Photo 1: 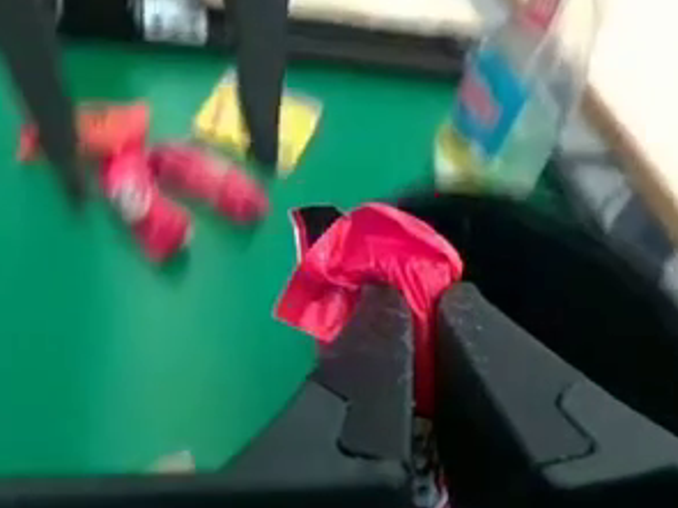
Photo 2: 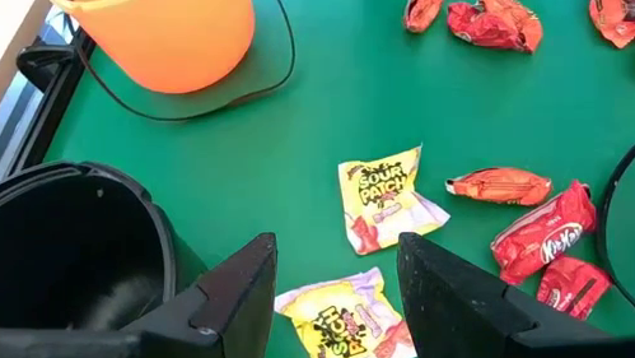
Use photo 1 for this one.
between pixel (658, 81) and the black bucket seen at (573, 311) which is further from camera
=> pixel (658, 81)
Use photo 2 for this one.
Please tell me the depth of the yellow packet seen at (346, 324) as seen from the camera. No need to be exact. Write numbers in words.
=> two hundred seventy millimetres
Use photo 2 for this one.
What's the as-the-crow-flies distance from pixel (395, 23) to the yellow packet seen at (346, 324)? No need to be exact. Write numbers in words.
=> three hundred six millimetres
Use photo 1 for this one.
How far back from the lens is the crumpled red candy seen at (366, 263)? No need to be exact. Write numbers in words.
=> one hundred thirteen millimetres
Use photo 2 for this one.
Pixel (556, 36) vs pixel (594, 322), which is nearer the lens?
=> pixel (594, 322)
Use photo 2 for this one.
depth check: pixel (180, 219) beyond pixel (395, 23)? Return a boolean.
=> false
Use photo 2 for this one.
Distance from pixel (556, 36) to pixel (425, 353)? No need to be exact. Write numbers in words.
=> three hundred ninety-one millimetres
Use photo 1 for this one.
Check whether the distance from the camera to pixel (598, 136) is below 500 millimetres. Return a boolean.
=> false
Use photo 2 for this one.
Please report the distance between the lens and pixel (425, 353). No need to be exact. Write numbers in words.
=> ninety millimetres
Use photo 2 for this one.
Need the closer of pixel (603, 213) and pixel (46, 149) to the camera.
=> pixel (603, 213)
